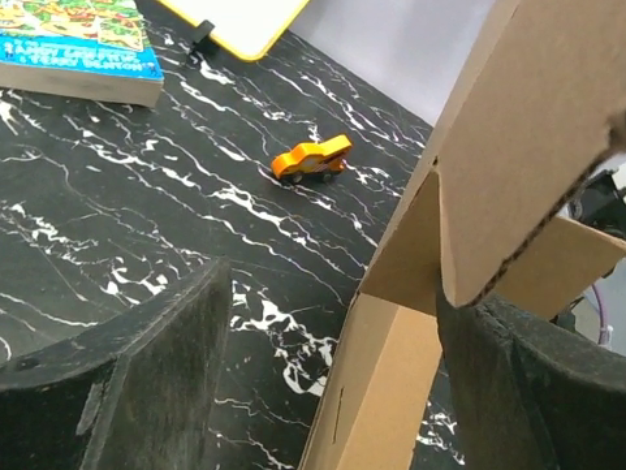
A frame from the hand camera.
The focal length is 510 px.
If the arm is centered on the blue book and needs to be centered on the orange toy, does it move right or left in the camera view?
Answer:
Right
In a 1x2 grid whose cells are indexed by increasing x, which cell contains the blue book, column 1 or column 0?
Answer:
Column 0
